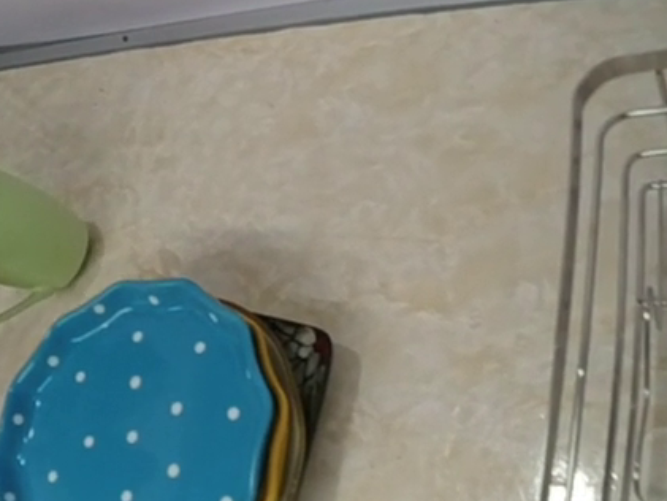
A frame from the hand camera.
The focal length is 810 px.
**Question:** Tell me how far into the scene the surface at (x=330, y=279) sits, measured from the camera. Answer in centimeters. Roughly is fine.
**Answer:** approximately 50 cm

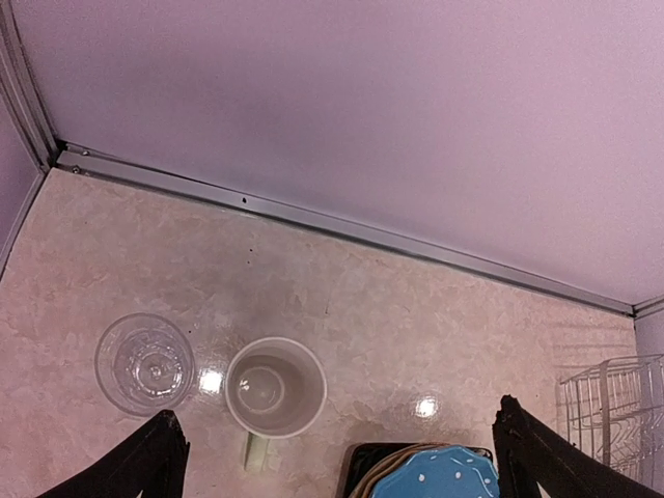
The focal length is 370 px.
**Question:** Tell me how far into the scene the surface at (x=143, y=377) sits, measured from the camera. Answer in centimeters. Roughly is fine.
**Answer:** approximately 32 cm

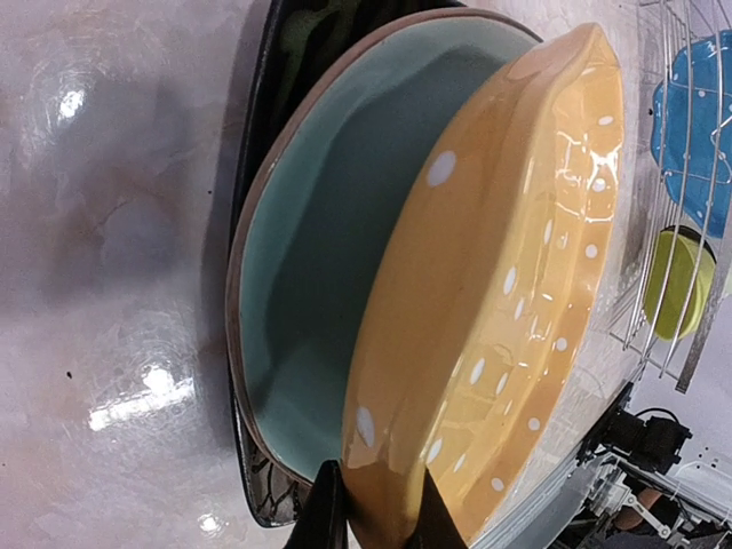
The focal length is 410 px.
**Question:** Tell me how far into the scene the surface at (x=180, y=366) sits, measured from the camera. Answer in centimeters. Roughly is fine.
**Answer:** approximately 12 cm

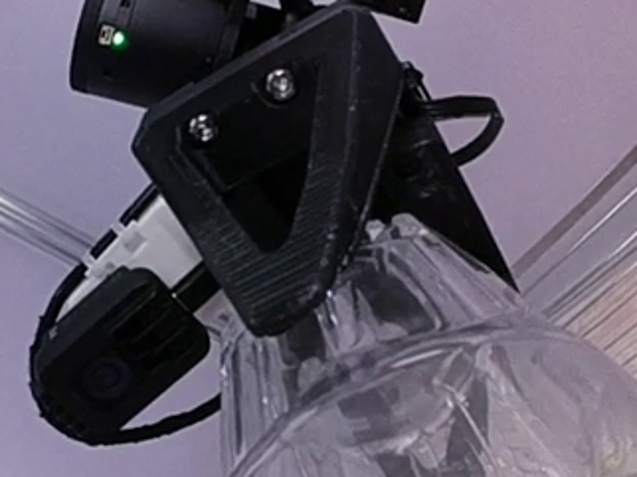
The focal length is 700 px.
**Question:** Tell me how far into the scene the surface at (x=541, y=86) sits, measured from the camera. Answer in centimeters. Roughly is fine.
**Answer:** approximately 62 cm

